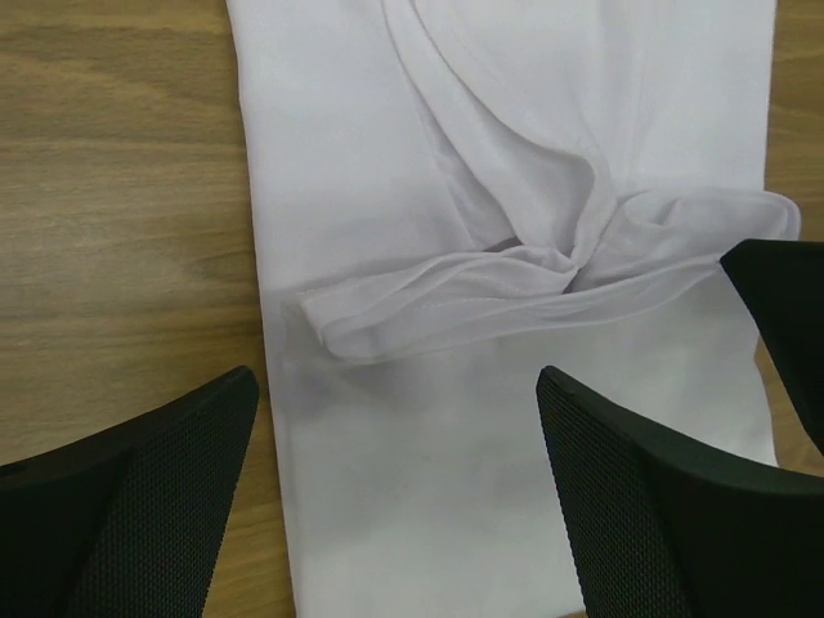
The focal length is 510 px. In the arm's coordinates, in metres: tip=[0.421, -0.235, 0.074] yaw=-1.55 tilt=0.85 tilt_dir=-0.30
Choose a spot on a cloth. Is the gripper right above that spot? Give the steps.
Cloth: at (505, 189)
Where the gripper would land: (356, 354)
Error right in the image ≈ 0.065 m
Error up in the image ≈ 0.066 m
Image right, in the arm's axes = (cos(yaw), sin(yaw)) = (cos(-1.55), sin(-1.55)) = (0.021, -1.000)
Image up, in the arm's axes = (-sin(yaw), cos(yaw)) = (1.000, 0.021)
Move = error right × image right + error up × image up = 0.065 × (0.021, -1.000) + 0.066 × (1.000, 0.021) = (0.067, -0.064) m
Goal = tip + move = (0.421, -0.235) + (0.067, -0.064) = (0.488, -0.299) m
Length of the move = √(0.067² + (-0.064)²) = 0.093 m
Lined up (within 0.02 m)? 0.093 ≥ 0.02, so no
